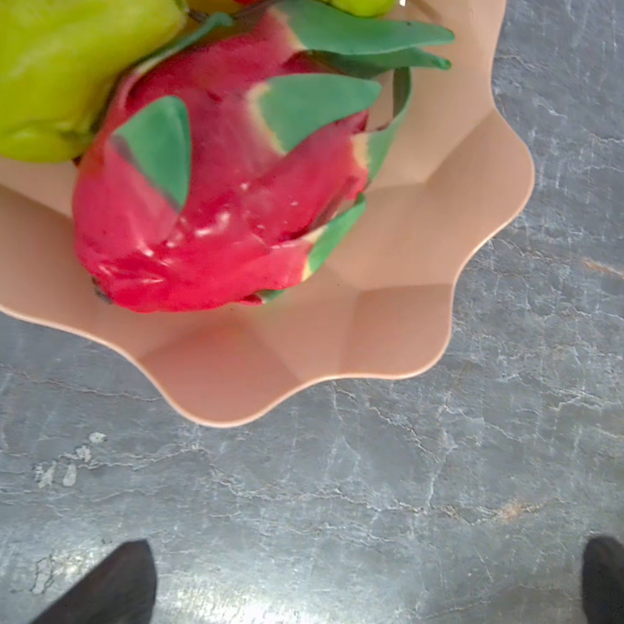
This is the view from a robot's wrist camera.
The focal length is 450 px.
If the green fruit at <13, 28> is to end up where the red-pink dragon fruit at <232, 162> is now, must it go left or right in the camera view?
Right.

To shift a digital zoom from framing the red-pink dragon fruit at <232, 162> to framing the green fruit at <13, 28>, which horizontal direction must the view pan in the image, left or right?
Left.

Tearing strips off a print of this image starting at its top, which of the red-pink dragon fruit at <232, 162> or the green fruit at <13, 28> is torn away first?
The green fruit.

